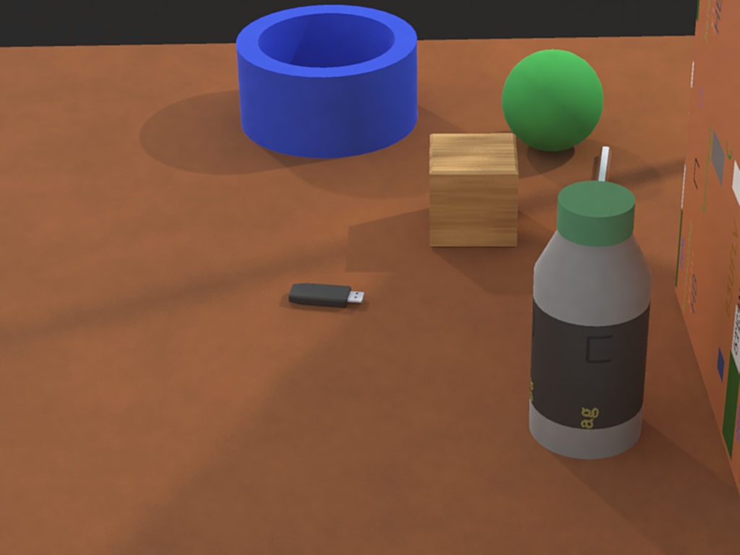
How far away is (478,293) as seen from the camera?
0.847 metres

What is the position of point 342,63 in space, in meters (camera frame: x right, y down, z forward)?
(-0.016, -0.124, 1.036)

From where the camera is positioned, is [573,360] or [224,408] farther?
[224,408]

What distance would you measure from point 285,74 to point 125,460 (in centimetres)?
28.6

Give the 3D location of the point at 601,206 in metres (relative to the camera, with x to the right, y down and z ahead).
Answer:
(0.090, -0.028, 0.692)

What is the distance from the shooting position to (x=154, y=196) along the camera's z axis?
3.072 feet

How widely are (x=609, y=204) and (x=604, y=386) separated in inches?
2.96

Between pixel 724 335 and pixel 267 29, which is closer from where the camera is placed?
pixel 724 335

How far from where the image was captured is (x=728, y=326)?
28.47 inches

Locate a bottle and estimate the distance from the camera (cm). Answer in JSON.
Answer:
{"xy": [590, 326], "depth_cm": 70.0}

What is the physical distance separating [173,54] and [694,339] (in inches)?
16.90

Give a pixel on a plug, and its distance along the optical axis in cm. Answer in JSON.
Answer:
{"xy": [324, 295], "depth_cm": 83.7}

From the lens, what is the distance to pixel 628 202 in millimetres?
694

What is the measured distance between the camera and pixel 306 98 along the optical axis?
95.3 centimetres

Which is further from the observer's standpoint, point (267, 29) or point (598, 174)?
point (267, 29)

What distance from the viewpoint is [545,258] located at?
0.708 meters

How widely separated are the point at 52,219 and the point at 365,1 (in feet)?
1.993

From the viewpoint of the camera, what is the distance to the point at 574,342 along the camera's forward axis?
2.314 feet

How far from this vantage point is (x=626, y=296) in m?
0.696
